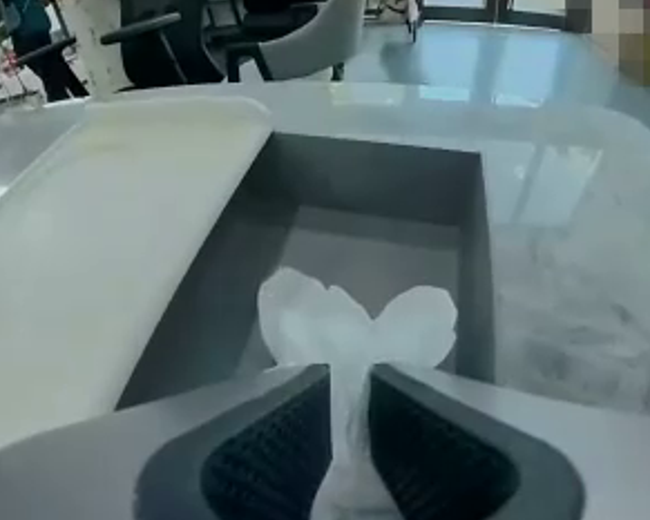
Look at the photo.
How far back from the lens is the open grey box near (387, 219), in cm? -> 19.6 centimetres
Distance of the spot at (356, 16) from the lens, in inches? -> 31.0 inches
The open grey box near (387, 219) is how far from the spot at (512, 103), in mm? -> 217 millimetres
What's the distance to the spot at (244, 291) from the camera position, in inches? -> 7.1 inches
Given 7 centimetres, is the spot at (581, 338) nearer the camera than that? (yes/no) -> No
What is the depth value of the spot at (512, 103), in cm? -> 28.2 centimetres
